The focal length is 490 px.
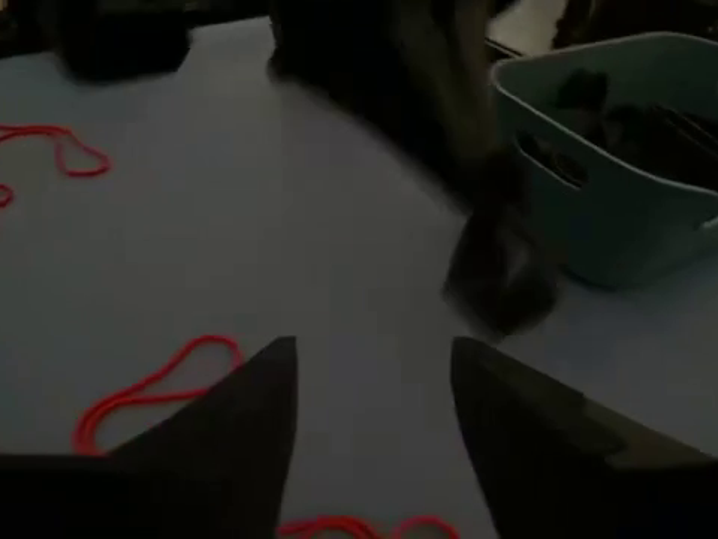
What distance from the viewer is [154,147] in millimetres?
343

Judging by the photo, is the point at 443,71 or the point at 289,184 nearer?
the point at 443,71

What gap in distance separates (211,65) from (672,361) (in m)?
0.42

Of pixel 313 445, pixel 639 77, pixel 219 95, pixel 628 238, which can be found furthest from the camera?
pixel 219 95

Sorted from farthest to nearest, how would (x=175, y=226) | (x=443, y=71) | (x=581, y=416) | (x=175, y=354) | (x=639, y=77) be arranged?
(x=639, y=77) > (x=175, y=226) > (x=175, y=354) > (x=443, y=71) > (x=581, y=416)

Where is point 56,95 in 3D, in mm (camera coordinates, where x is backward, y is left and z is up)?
(-383, 247, 142)

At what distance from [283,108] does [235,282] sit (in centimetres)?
19.9

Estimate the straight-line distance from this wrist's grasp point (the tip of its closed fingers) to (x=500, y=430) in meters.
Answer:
0.03

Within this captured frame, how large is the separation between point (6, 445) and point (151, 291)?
0.09 meters

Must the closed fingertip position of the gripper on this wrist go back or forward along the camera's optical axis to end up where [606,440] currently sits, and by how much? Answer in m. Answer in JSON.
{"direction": "back", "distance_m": 0.047}

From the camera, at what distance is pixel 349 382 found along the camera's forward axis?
220 millimetres

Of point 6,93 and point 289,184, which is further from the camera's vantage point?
point 6,93

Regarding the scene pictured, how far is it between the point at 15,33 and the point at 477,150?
1.569ft

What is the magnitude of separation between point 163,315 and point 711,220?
10.81 inches

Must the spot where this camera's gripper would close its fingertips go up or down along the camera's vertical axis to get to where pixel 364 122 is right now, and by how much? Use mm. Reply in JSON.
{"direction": "up", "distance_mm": 67}

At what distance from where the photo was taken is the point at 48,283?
24.3cm

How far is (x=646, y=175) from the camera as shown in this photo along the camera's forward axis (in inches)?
8.54

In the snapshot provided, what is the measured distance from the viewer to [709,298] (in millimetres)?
284

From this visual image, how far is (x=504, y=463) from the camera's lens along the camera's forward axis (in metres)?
0.08

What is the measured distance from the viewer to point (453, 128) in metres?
0.14

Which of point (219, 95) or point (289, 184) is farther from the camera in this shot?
point (219, 95)

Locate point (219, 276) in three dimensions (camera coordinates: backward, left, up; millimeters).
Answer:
(-259, 76, -4)

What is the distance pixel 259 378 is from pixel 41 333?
0.19 meters

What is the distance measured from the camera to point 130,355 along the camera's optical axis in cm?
21.8

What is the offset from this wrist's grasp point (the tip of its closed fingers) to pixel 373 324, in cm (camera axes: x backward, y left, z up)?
(-13.7, -0.2, -0.8)

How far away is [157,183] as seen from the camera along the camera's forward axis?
12.31 inches

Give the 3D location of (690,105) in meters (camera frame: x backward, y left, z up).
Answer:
(-0.365, -0.240, 0.119)
